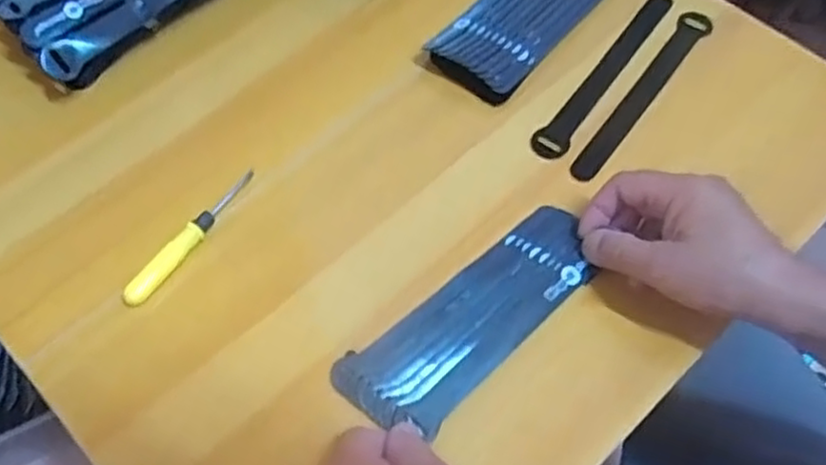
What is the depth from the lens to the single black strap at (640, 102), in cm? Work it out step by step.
Edge pixels: (702, 15), (573, 176)
True size parallel to the image plane ≈ 15.9 cm
Apparent size = √((702 - 573)² + (176 - 15)²) = 206 px
Focal length ≈ 690 px
Depth = focal length × true size / apparent size = 690 × 15.9 / 206 = 53.3 cm
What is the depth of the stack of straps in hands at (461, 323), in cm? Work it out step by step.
Edge pixels: (342, 396), (577, 221)
True size parallel to the image plane ≈ 19.3 cm
Apparent size = √((577 - 342)² + (396 - 221)²) = 293 px
Depth = focal length × true size / apparent size = 690 × 19.3 / 293 = 45.5 cm
